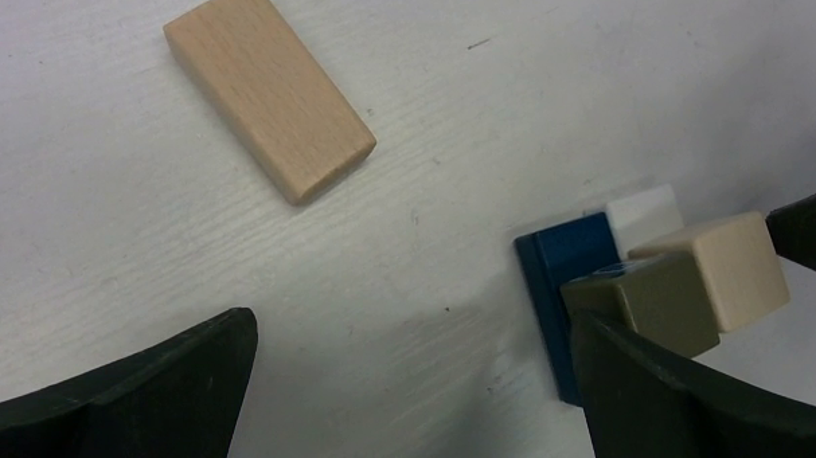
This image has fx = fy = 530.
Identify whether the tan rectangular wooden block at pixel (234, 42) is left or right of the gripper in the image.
left
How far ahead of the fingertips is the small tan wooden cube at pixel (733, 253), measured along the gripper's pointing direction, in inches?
1 in
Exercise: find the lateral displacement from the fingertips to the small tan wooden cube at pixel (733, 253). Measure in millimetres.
right by 101 mm
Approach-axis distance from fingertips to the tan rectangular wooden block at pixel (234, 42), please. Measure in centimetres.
6 cm
